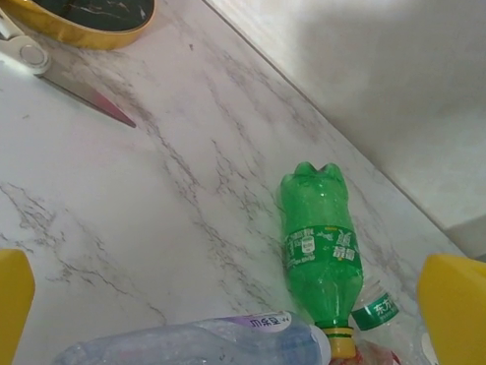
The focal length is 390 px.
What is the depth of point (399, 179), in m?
0.585
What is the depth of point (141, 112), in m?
0.314
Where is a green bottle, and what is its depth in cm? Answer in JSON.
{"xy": [324, 267], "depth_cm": 29.8}
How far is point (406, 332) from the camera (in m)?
0.327
